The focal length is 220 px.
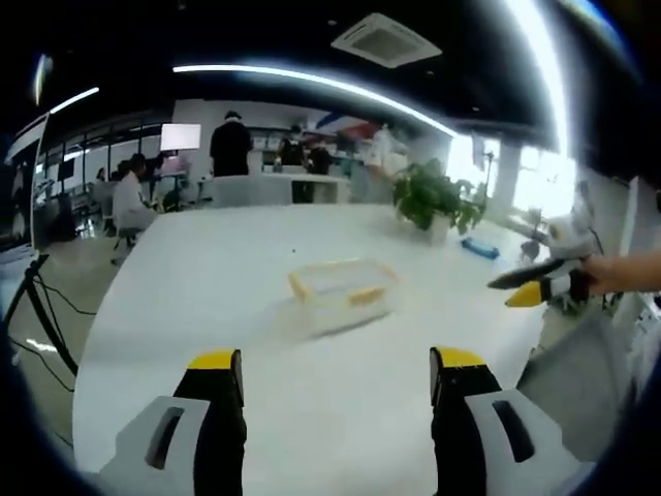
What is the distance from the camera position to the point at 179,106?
250.5 cm

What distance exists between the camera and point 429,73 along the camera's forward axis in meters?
2.56

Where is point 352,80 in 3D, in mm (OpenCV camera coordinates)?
(279, -2994, 3023)

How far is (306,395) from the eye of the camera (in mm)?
219

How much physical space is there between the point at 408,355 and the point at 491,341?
18.4 centimetres

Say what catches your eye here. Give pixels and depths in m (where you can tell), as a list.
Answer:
- white table (207,310): 0.329 m
- potted plant (434,196): 0.746 m
- clear plastic food container (341,292)

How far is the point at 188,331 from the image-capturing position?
27.4cm

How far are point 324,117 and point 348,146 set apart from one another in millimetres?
941

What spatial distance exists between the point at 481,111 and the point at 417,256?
462.3 centimetres

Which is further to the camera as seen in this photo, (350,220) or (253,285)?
(350,220)

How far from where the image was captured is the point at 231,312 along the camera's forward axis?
33.9 cm

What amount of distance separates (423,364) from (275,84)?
457.5cm

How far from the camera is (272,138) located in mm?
3685

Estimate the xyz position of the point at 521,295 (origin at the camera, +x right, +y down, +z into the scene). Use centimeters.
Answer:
(22.9, 5.6, 19.7)

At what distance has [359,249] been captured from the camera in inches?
26.59

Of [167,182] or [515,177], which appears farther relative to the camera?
[515,177]

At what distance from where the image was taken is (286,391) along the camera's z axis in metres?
0.22

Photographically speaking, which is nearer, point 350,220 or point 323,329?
point 323,329
